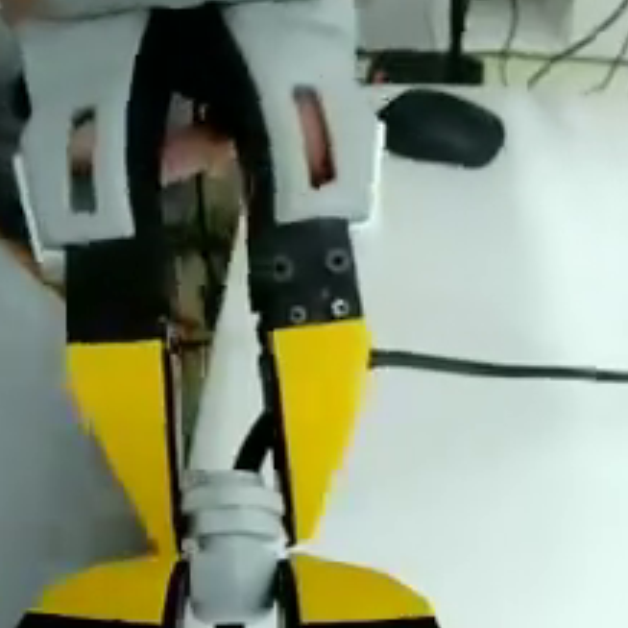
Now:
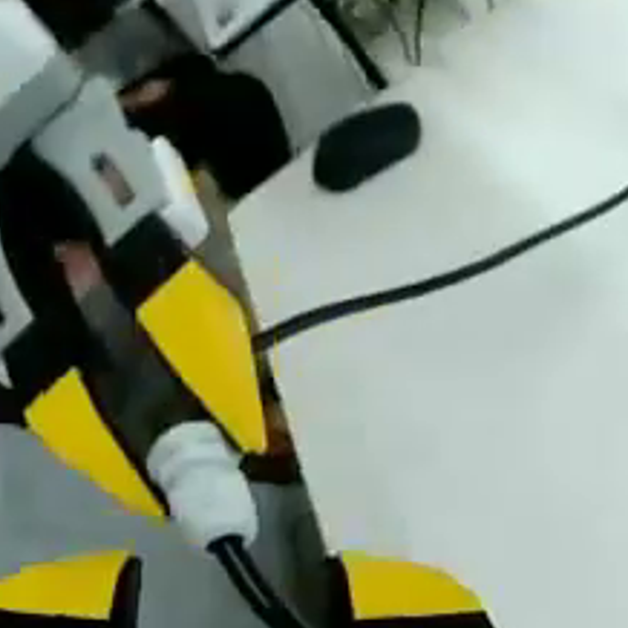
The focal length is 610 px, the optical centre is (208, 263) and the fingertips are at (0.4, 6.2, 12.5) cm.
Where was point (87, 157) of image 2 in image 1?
[294, 79]
